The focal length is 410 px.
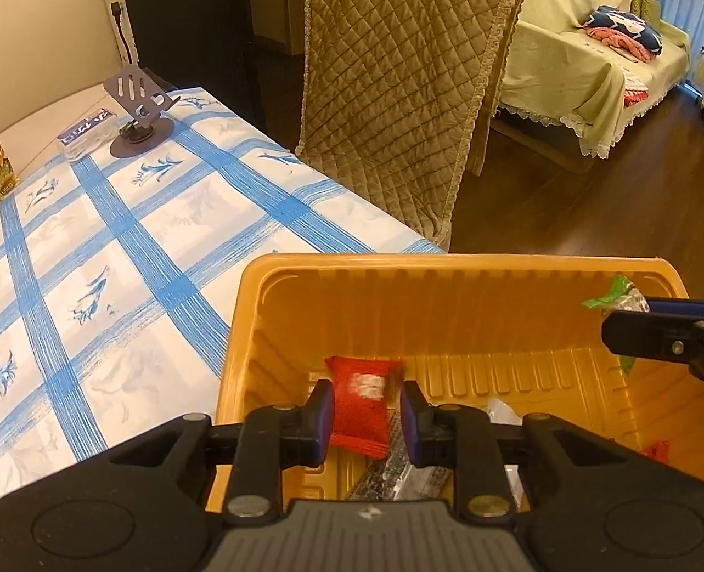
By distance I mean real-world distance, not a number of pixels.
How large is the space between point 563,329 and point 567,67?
155.0 cm

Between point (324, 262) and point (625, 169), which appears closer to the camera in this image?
point (324, 262)

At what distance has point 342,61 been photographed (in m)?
0.72

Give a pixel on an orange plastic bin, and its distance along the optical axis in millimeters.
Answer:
(452,292), 223 millimeters

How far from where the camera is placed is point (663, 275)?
0.21 m

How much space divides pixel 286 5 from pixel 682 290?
9.252ft

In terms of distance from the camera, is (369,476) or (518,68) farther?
(518,68)

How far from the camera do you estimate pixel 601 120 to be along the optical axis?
1299mm

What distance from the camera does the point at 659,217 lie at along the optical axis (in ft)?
4.79

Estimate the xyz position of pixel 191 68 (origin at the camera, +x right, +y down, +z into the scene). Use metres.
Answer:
(-0.377, -0.504, 0.805)

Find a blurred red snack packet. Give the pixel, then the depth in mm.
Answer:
(362,406), 208 mm

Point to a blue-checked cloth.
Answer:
(106, 250)

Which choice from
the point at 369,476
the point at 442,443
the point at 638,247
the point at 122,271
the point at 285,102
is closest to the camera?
the point at 442,443

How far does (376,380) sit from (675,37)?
4.22 meters

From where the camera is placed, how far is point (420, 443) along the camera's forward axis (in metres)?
0.10

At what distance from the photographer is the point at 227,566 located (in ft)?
0.15

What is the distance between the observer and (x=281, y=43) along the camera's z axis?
2467 mm

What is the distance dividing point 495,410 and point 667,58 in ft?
10.77

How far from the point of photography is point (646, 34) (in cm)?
159.3

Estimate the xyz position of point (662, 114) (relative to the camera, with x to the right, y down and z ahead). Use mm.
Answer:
(2264, -1278, 2167)
